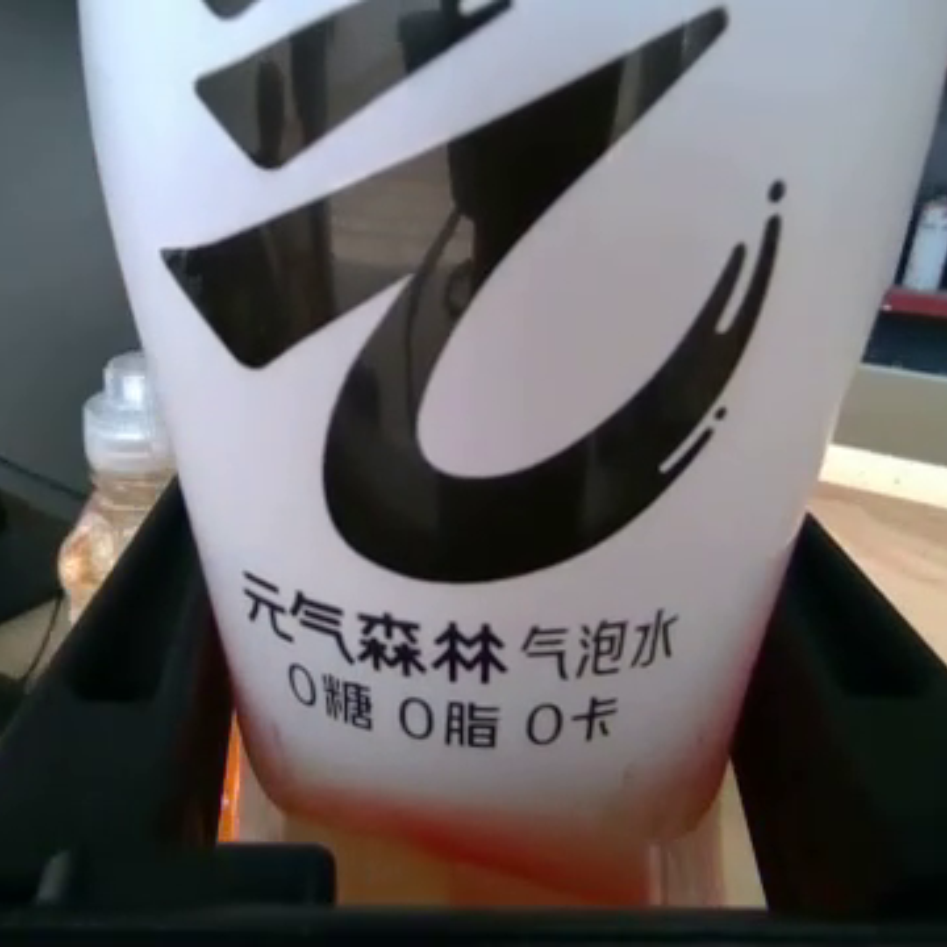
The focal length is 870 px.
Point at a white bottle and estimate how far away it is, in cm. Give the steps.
Location: (937, 214)
Edges: (921, 291), (943, 188)
Apparent size = √((943 − 921)² + (291 − 188)²) = 105 px
Actual size ≈ 19.5 cm
Distance = focal length × actual size ÷ apparent size = 870 × 19.5 ÷ 105 = 161.6 cm
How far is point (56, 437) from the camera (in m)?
0.419
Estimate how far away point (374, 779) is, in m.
0.082
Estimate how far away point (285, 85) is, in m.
0.052
